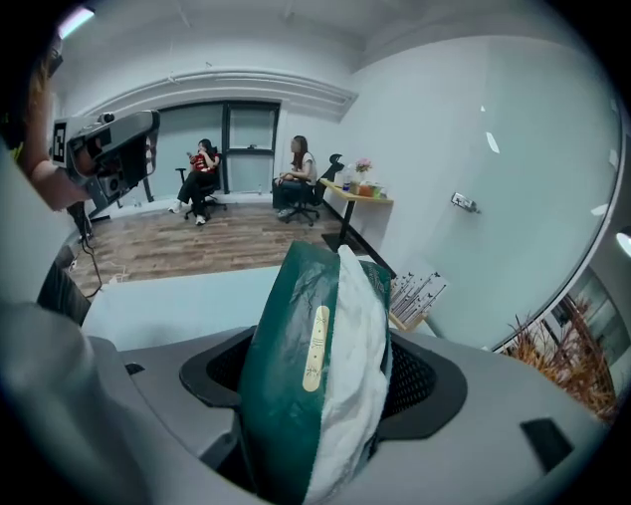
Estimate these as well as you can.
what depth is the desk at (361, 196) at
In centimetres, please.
128.9 cm, roughly.

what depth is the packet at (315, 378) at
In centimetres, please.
5.8 cm, roughly.

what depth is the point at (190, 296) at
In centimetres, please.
28.2 cm, roughly.

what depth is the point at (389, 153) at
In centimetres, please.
136.1 cm, roughly.

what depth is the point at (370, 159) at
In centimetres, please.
165.4 cm, roughly.

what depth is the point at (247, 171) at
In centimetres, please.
248.8 cm, roughly.

